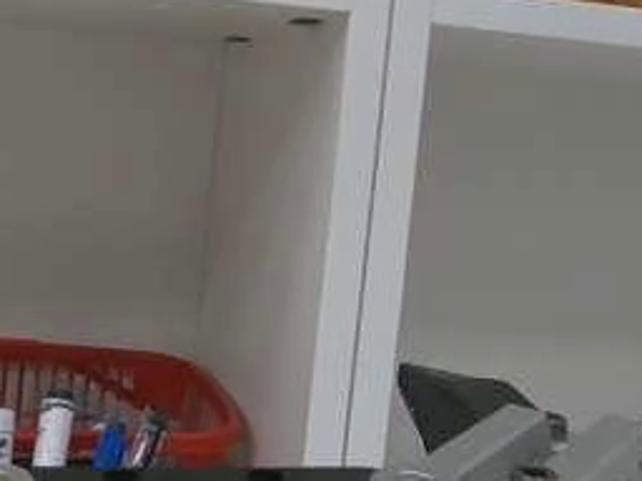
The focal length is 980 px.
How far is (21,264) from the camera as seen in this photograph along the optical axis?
0.633 meters

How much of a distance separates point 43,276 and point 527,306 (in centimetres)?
34.9

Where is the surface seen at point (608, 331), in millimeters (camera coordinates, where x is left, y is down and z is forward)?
(-204, 65, 778)

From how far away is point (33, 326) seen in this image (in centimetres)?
64.3

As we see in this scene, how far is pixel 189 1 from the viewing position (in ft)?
1.439

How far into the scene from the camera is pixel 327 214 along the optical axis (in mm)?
447

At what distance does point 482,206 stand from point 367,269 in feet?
0.971

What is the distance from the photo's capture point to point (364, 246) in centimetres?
45.3

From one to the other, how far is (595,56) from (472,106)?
0.602 feet

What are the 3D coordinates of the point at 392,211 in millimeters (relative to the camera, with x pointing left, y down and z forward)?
(-30, -13, 453)

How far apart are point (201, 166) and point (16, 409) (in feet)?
0.668

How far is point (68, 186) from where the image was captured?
63.6 centimetres

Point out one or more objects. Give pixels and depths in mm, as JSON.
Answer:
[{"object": "red basket", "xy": [8, 389], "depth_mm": 628}]

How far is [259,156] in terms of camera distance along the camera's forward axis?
0.559 metres

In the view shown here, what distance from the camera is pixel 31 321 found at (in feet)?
2.104
